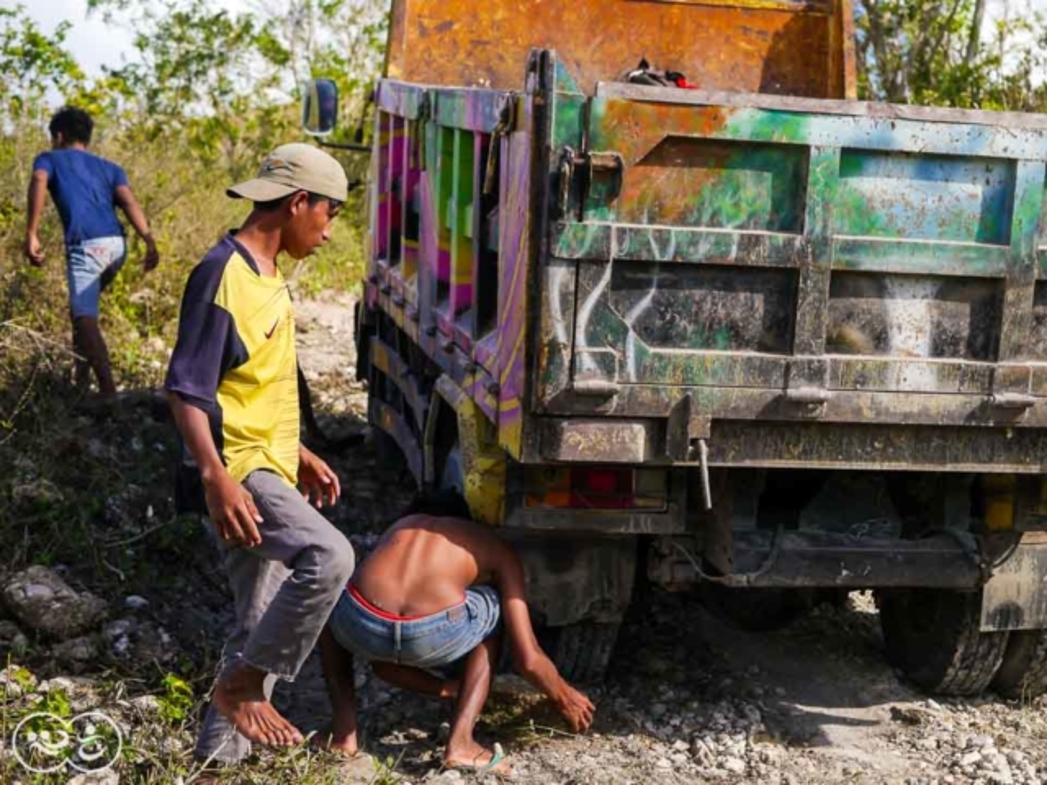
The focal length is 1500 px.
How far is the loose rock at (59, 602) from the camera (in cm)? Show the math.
Opposite edges: (9, 578), (94, 627)
Actual size ≈ 31.1 cm
Size in the image = √((94 − 9)² + (627 − 578)²) = 98 px
Distance from the camera = focal length × actual size / size in the image = 1500 × 31.1 / 98 = 476.0 cm
